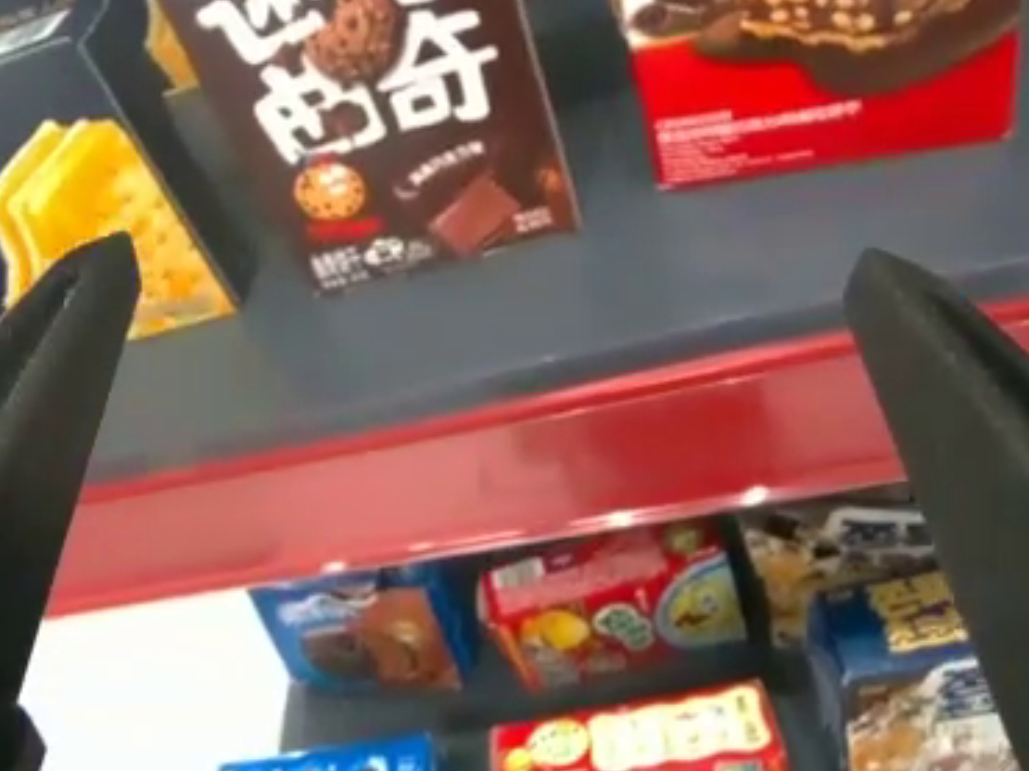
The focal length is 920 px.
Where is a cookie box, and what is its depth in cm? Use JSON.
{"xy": [607, 602], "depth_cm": 58.0}
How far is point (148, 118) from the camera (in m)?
0.276
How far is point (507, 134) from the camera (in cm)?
26.0
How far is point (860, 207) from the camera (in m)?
0.252
